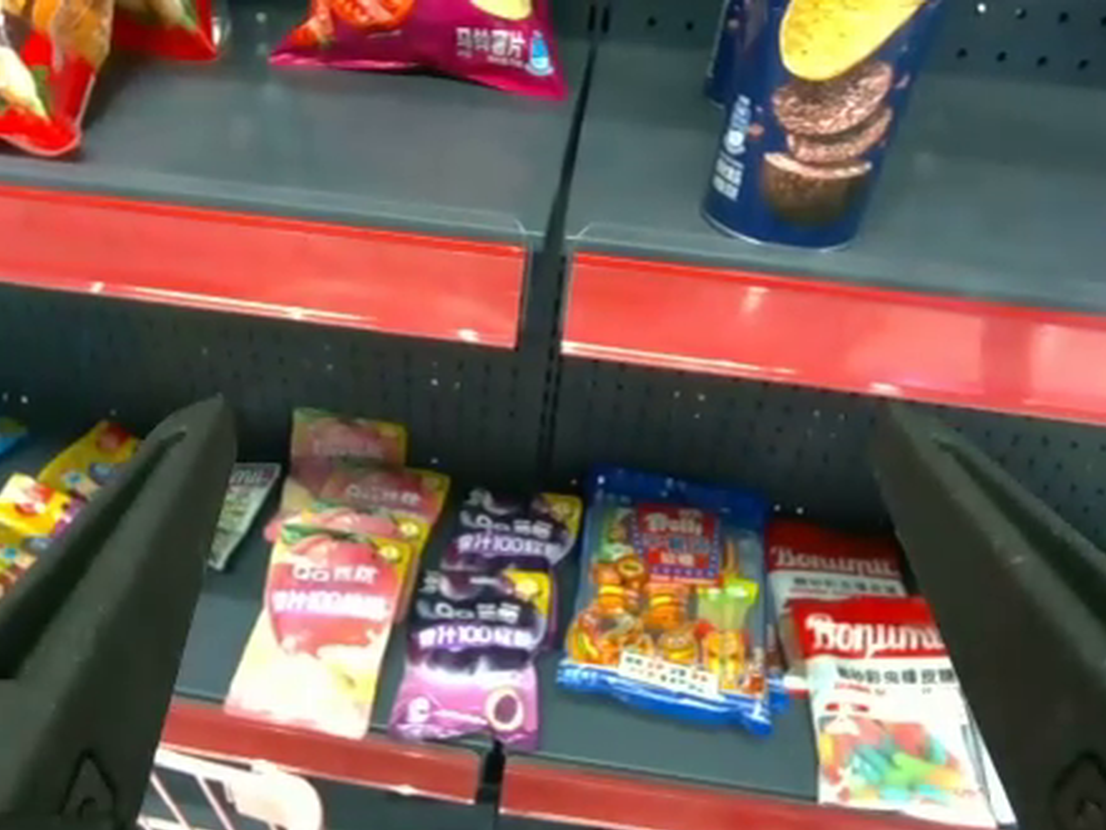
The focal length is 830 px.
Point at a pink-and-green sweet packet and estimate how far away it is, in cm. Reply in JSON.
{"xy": [473, 38], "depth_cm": 44.1}
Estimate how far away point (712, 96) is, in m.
0.458
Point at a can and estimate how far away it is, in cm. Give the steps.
Location: (830, 61)
Opposite edges: (729, 93), (893, 131)
Apparent size = √((893 − 729)² + (131 − 93)²) = 168 px
True size ≈ 6.2 cm
Distance = focal length × true size ÷ apparent size = 830 × 6.2 ÷ 168 = 30.6 cm
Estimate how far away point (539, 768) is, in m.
0.591
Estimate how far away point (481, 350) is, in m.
0.719
